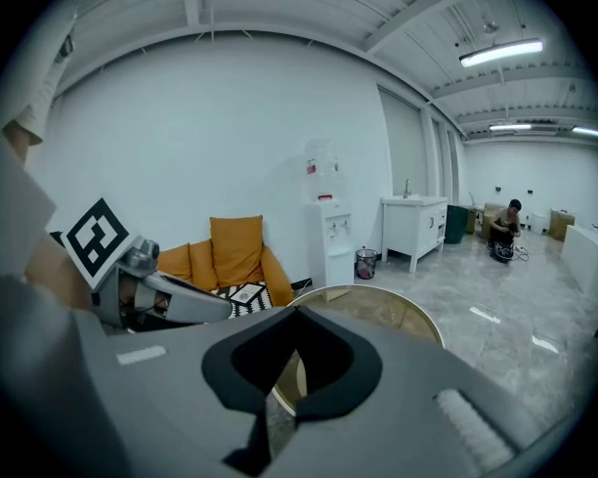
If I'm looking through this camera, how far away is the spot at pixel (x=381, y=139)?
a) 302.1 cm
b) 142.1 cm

b

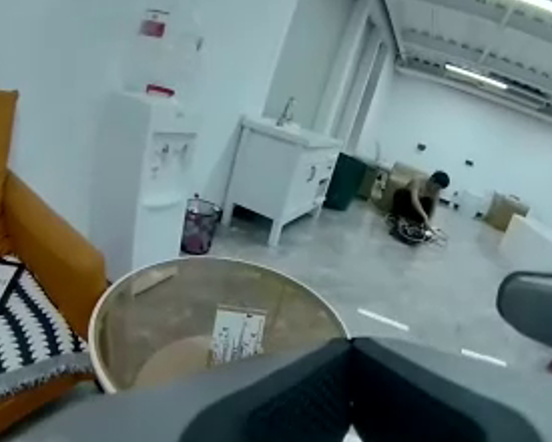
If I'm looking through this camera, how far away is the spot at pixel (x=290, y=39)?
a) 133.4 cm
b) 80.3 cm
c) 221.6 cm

c

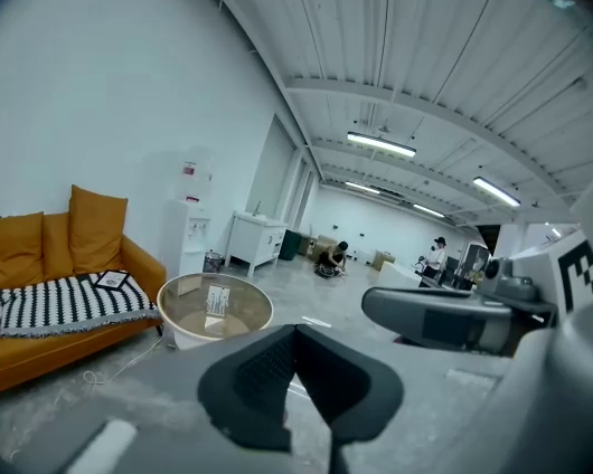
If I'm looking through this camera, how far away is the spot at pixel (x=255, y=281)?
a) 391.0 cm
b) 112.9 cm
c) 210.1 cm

c

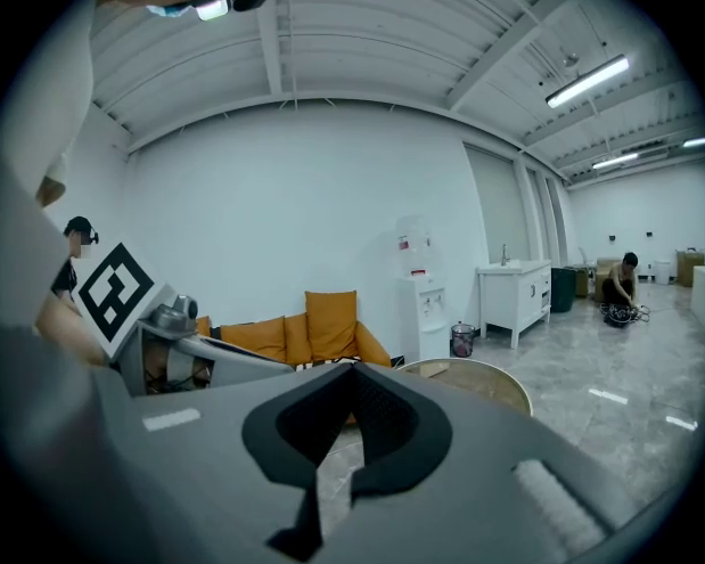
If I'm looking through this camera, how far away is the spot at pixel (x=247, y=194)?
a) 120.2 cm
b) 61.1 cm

a

